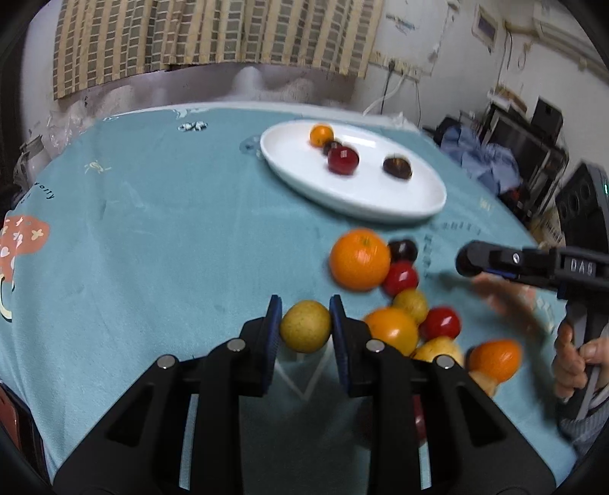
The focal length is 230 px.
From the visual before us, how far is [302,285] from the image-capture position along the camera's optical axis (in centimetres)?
16.8

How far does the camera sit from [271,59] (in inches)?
27.94

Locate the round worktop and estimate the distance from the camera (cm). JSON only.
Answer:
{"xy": [160, 236], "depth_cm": 17.1}

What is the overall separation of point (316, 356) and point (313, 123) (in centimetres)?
35.1

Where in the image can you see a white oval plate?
(365, 198)

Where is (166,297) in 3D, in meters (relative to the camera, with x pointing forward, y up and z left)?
(0.136, -0.038, 0.094)

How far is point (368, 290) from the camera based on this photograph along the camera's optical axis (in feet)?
0.571

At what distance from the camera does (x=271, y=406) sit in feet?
0.342

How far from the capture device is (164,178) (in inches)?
9.00

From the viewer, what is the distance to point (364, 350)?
7.7cm

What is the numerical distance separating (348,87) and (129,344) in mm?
1211

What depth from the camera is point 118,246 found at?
150 millimetres

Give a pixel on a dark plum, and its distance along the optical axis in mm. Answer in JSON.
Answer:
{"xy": [403, 249], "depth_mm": 189}

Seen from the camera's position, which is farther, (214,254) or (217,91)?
(217,91)

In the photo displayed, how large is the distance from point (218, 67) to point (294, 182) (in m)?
0.926

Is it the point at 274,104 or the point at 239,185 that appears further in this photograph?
the point at 274,104

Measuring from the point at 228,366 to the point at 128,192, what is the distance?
0.771ft

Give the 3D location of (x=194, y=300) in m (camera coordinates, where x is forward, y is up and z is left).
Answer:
(0.140, -0.040, 0.074)

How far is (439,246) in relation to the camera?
228 mm

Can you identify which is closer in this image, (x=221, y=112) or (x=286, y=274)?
(x=286, y=274)
